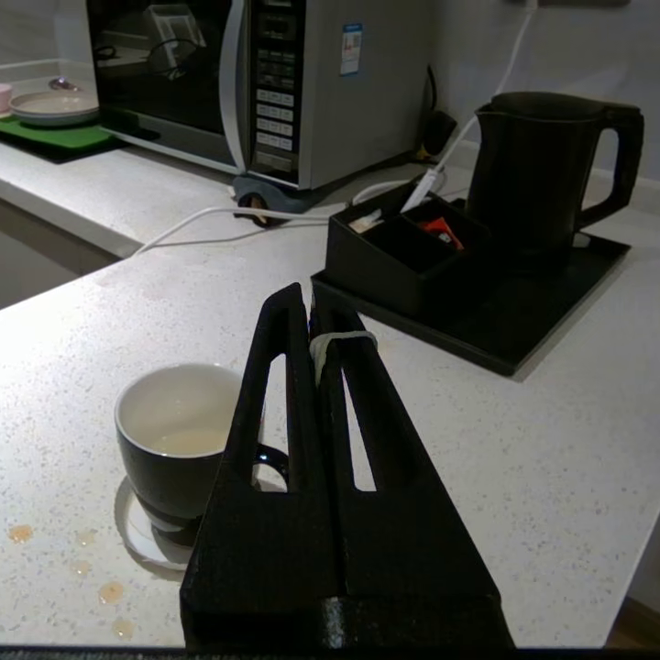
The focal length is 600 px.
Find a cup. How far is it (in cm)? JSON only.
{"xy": [175, 404], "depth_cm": 39.7}
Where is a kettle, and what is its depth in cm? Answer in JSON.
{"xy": [542, 126], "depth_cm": 62.2}
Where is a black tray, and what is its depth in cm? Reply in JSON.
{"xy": [493, 331], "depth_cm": 60.2}
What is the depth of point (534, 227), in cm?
68.0
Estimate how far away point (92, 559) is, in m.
0.393
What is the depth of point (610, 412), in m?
0.509
